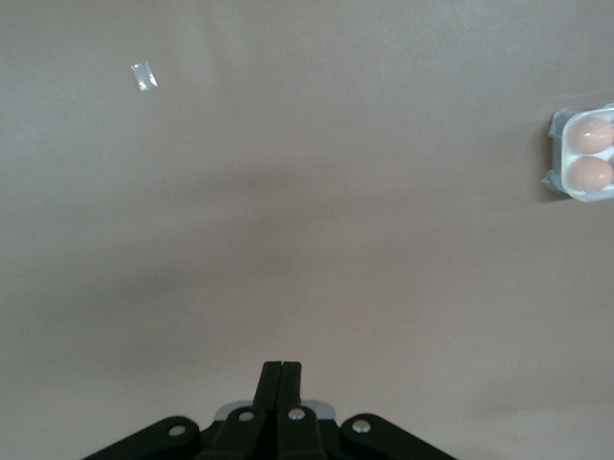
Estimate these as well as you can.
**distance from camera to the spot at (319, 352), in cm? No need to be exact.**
About 58 cm

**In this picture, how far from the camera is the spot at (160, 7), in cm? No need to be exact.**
About 45 cm

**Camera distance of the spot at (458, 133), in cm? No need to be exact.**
About 48 cm

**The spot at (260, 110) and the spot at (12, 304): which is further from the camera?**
The spot at (12, 304)

